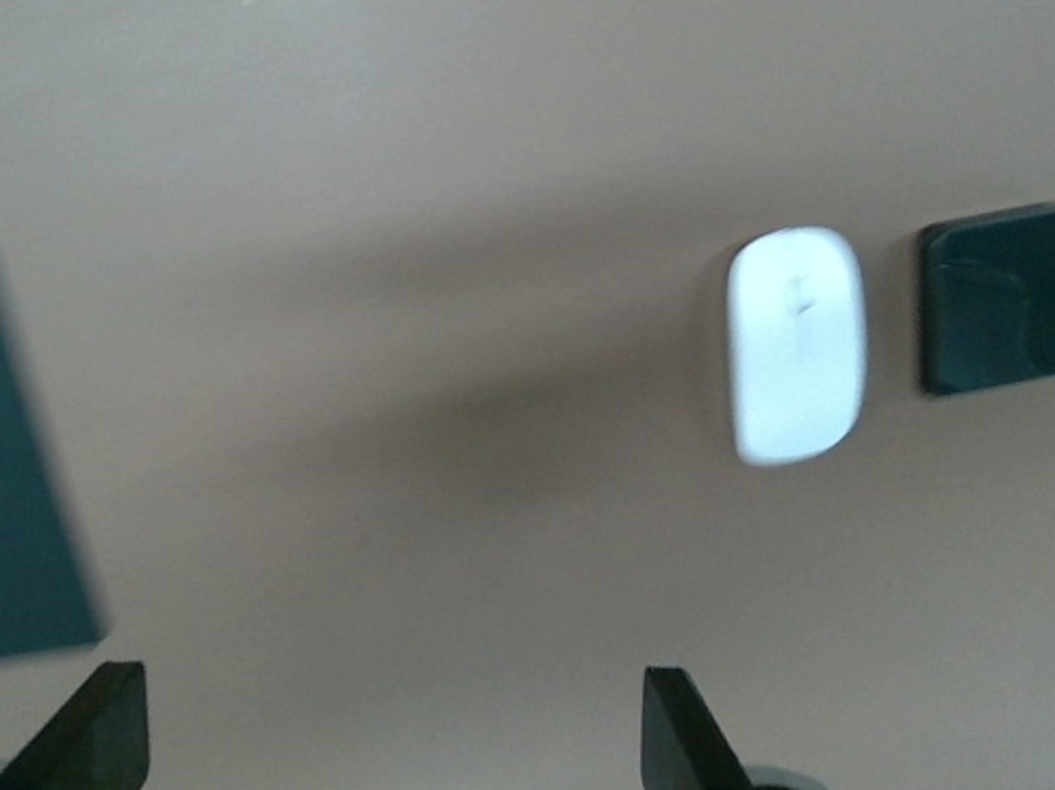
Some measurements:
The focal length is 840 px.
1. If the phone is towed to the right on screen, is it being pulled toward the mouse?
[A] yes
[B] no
B
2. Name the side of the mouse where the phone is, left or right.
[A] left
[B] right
B
